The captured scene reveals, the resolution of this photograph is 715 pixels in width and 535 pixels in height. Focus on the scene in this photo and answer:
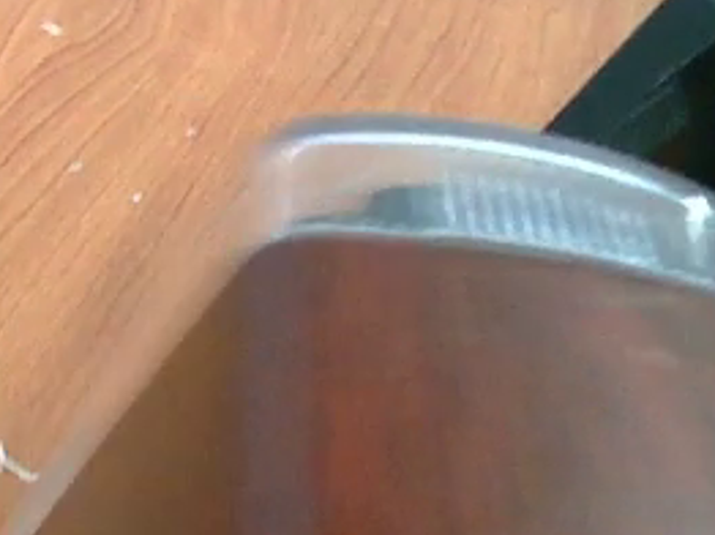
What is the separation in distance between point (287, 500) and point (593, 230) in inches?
1.29

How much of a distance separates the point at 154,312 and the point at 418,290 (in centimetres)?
25.6

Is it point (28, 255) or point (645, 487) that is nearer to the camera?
point (645, 487)

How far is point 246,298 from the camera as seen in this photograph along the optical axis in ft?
0.238

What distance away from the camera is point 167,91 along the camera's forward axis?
394 millimetres

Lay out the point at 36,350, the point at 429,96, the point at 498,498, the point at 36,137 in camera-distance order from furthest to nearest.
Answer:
the point at 429,96 → the point at 36,137 → the point at 36,350 → the point at 498,498

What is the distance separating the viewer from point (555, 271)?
75mm

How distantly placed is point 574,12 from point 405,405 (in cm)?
49.2

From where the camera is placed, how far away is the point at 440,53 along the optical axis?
470mm

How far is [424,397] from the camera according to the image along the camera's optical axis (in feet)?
0.211

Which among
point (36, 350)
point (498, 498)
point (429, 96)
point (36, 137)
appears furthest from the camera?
point (429, 96)

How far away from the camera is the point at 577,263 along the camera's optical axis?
0.076 meters

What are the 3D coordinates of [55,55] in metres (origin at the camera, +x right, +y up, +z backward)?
(-0.109, 0.077, -0.388)

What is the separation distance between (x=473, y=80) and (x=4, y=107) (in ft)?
0.645

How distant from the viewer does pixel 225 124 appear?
39.1cm

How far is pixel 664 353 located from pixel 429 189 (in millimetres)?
19

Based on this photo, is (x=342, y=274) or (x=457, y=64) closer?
(x=342, y=274)

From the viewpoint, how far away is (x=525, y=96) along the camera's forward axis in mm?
466

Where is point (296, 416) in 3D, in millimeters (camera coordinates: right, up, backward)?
(-4, -9, -63)

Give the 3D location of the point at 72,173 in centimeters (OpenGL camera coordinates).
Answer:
(-9.4, 3.1, -34.9)

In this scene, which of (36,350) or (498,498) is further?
(36,350)

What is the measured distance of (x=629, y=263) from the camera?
7.8cm

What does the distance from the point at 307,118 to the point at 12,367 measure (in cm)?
16.5
